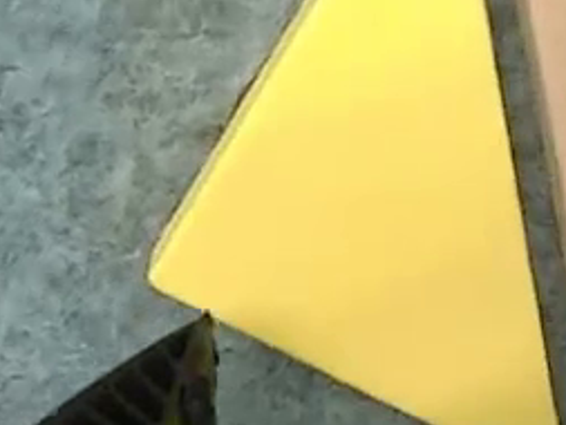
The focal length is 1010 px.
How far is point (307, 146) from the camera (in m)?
0.124
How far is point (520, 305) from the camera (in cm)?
13.5
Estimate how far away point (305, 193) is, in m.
0.127
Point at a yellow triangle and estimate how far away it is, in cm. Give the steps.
Position in the image: (345, 229)
Edge pixels: (186, 196), (506, 141)
Apparent span = sqrt((506 - 186)**2 + (196 - 141)**2) = 325 px
True span ~ 4.1 cm
Distance from the camera = focal length * true span / apparent span = 1010 * 4.1 / 325 = 12.7 cm
